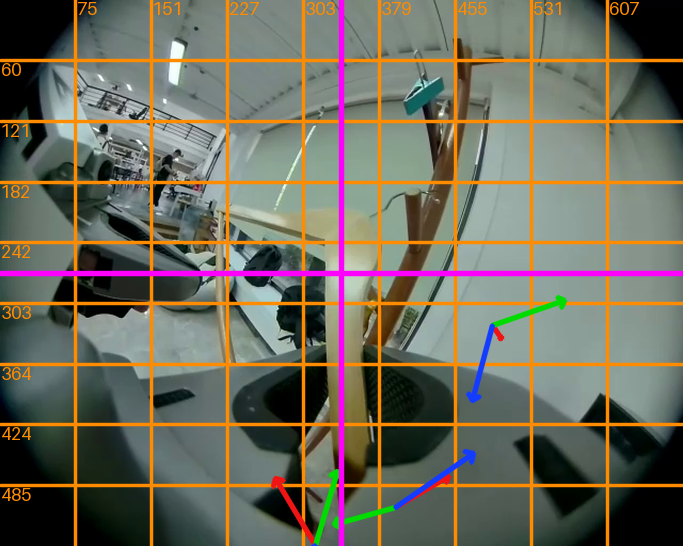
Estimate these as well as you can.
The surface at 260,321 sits 133 cm from the camera.
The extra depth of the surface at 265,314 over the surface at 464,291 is 69 cm.
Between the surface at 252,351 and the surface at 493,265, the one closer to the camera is the surface at 493,265.
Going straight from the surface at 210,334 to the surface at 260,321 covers 47 cm.
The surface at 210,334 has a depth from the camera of 113 cm.
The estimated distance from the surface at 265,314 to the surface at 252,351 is 37 cm.
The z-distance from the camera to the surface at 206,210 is 237 cm.
